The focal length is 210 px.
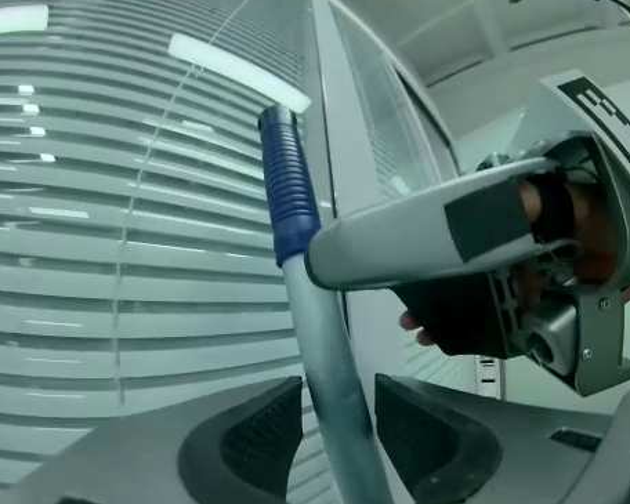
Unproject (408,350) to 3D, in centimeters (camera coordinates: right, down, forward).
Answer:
(12.8, 13.5, 25.2)

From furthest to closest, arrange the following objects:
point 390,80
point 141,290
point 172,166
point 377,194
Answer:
point 390,80 > point 377,194 > point 172,166 > point 141,290

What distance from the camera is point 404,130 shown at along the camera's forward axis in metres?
0.570

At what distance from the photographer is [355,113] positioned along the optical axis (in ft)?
1.101

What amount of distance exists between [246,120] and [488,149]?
5.959 feet

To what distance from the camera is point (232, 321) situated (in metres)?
0.136

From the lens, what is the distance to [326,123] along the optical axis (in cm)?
27.2

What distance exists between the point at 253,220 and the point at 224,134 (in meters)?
0.091

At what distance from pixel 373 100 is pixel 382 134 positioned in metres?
0.165

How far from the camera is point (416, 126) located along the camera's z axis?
685 mm

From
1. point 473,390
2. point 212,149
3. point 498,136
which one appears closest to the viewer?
point 212,149

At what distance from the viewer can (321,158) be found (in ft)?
0.822

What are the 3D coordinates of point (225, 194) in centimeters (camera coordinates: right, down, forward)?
(-7.3, -4.8, 16.6)

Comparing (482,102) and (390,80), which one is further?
(482,102)

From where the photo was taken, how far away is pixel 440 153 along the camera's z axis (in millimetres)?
1547

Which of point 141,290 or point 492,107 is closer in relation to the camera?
point 141,290

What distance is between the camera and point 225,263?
0.147 m

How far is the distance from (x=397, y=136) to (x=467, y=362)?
0.622 meters

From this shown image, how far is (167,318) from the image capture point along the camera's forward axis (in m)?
0.111

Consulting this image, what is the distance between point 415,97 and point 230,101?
4.743ft

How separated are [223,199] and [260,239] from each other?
0.044 m

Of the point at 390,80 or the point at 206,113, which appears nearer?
the point at 206,113

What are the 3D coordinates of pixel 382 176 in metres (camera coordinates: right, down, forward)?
(0.116, -0.137, 0.350)
